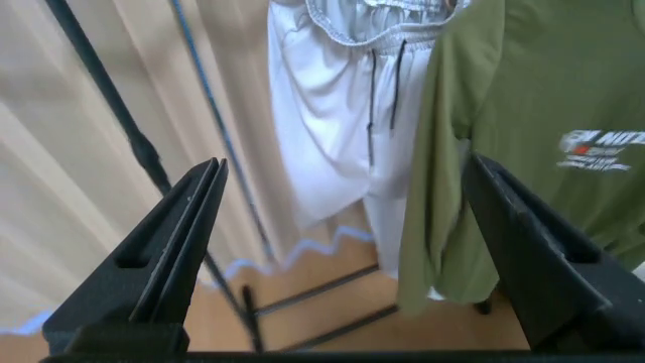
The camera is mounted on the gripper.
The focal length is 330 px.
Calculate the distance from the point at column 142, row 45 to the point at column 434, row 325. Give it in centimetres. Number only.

112.3

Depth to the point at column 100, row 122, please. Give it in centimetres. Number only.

72.5

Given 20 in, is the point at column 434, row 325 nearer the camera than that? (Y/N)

N

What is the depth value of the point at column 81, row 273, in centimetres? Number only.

104.3

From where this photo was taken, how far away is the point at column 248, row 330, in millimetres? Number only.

985

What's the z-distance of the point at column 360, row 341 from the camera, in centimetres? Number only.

103.9

